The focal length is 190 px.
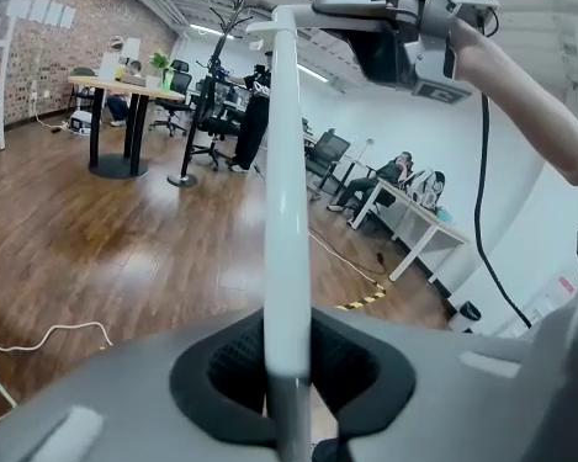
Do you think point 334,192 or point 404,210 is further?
point 334,192

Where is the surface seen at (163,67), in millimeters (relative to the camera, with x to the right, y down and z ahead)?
(-951, -1206, 923)

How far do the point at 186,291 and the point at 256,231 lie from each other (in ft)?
2.575

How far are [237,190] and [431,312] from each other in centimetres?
247.7

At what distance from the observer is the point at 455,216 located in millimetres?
2027

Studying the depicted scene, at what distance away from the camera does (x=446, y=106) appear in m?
2.072

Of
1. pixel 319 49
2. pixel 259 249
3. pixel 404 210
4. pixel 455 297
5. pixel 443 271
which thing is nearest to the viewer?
pixel 259 249

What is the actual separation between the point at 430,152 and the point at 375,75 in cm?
330.8

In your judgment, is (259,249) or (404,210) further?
(404,210)

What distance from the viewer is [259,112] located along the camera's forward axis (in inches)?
80.70

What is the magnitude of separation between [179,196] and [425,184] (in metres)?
2.387

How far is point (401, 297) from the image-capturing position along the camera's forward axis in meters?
1.612

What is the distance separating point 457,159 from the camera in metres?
1.998

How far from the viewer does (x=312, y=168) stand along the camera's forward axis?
247.0 cm

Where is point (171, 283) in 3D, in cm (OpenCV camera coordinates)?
(-59.0, 27.8, 84.5)

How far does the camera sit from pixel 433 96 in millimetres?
158

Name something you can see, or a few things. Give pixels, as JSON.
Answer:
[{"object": "pole", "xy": [285, 214]}]

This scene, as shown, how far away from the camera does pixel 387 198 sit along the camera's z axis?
245.5 cm
